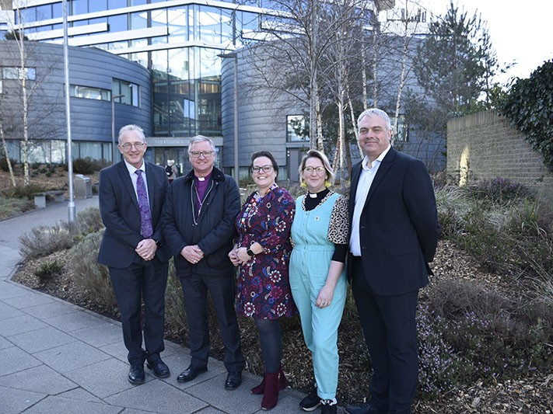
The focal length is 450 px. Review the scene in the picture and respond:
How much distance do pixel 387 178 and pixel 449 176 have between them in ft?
39.9

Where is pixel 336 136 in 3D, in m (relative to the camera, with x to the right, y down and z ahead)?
(3.67, -4.34, 27.82)

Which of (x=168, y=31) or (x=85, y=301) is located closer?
(x=85, y=301)

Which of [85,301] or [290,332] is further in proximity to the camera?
[85,301]

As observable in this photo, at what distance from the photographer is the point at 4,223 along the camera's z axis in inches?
659

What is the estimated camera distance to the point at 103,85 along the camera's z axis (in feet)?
134

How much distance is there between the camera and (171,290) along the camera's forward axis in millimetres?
5384

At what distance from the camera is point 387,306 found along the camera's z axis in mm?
3046

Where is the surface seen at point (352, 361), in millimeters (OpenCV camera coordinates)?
(641, 1304, 3823)

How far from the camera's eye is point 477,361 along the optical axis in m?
3.51

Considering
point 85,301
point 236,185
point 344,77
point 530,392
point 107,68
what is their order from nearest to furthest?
point 530,392 < point 236,185 < point 85,301 < point 344,77 < point 107,68

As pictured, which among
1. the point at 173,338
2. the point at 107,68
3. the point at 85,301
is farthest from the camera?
the point at 107,68

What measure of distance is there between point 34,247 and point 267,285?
25.4 ft

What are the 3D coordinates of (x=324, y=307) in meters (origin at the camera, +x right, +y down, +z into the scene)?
(0.35, 0.73, 3.29)

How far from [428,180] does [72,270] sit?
601 centimetres

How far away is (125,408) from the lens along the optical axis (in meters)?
3.48

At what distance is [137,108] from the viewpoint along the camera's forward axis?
147 feet

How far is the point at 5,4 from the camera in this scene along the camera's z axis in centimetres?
4909

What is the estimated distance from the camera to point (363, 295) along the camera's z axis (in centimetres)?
325

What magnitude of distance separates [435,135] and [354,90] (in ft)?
42.8

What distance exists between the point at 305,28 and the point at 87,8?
2094 inches

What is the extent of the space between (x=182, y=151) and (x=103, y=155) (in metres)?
7.42

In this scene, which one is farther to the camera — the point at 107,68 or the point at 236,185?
the point at 107,68
